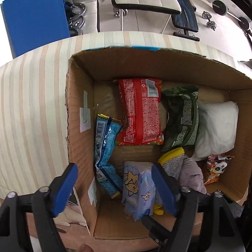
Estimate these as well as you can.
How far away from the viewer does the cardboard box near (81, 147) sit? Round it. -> 5 in
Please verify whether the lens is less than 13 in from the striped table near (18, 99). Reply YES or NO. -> YES
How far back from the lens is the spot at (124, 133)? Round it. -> 7 in
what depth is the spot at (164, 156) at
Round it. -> 8 in
